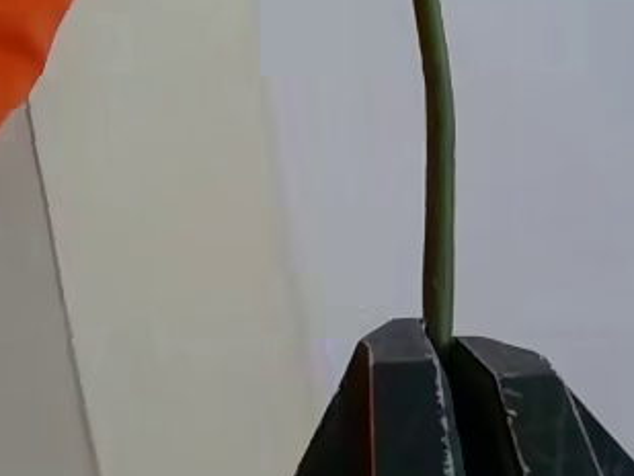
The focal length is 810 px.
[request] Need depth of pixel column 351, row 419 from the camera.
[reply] Maybe 0.071 meters.
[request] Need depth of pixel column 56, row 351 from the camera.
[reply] Maybe 0.331 meters.
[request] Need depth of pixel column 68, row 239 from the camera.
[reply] Maybe 0.346 meters.
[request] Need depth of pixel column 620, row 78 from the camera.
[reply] Maybe 0.561 meters.
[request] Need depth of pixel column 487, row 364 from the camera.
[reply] Maybe 0.077 meters.
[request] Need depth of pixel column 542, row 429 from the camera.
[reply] Maybe 0.068 meters.
